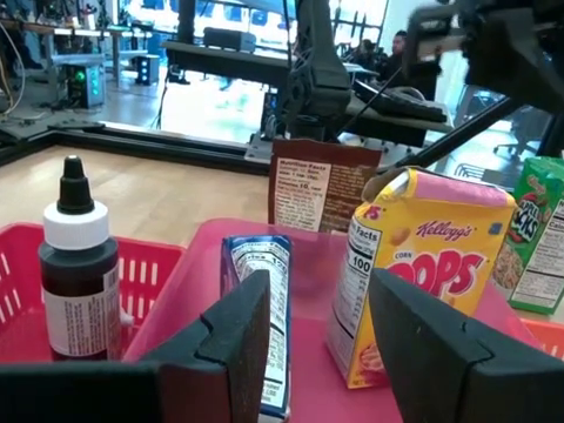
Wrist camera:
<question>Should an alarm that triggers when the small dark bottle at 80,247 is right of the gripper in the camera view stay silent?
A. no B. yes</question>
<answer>B. yes</answer>
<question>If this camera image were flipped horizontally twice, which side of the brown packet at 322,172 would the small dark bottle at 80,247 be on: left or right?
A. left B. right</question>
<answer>A. left</answer>
